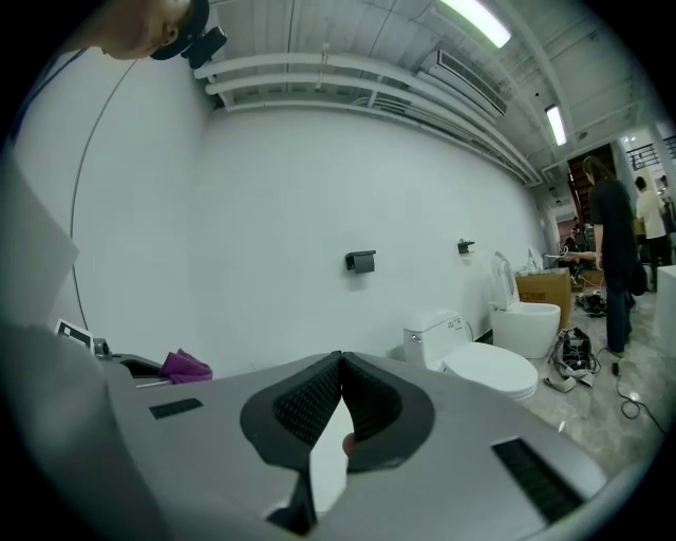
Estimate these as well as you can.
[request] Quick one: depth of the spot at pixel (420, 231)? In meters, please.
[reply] I'd estimate 1.241 m.
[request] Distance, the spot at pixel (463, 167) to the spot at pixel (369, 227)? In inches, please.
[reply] They're about 69.4 in apart.
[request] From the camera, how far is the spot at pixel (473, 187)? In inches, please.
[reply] Estimated at 60.9 in.
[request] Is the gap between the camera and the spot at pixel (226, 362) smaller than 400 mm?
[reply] Nope
